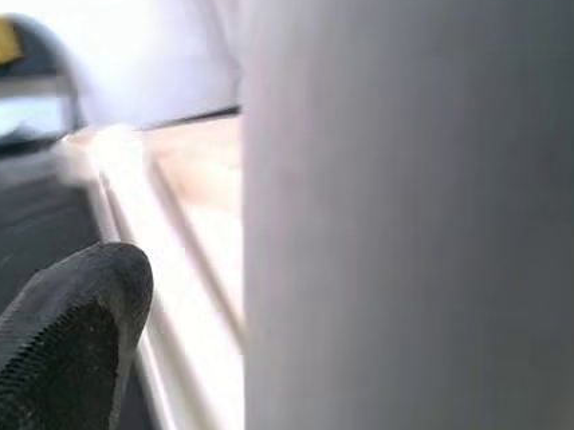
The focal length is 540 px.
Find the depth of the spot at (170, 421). 0.195 m
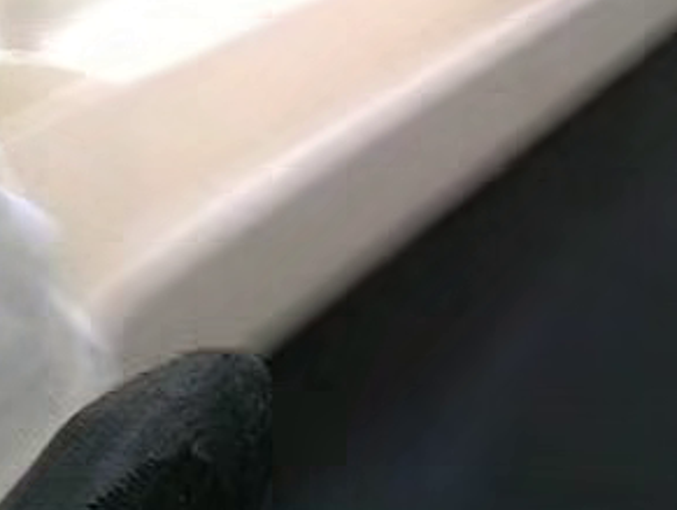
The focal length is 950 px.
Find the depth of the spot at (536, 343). 0.189 m
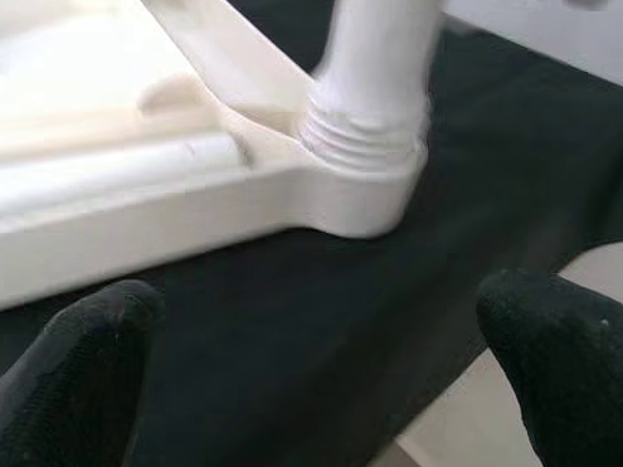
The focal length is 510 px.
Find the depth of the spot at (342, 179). 0.189 m
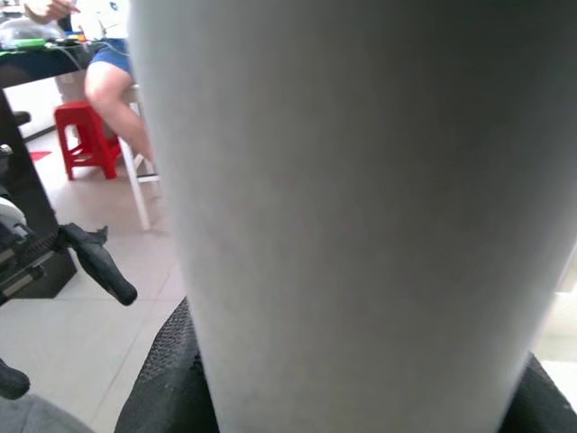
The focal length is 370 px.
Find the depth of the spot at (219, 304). 0.056 m
